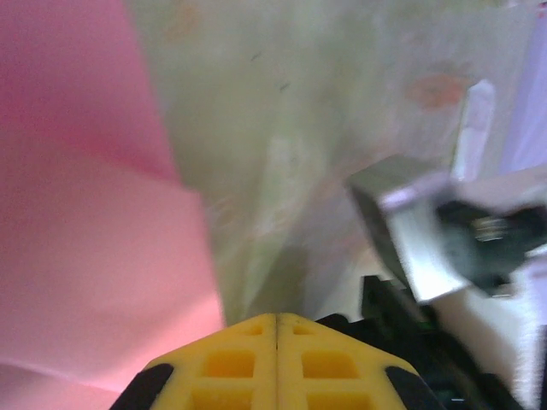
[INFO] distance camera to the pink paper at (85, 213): 8.0 cm
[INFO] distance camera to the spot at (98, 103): 7.7 cm
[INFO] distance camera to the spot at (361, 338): 13.3 cm
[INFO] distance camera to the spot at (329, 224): 16.8 cm
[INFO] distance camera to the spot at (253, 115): 11.3 cm
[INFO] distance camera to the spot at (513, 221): 8.7 cm
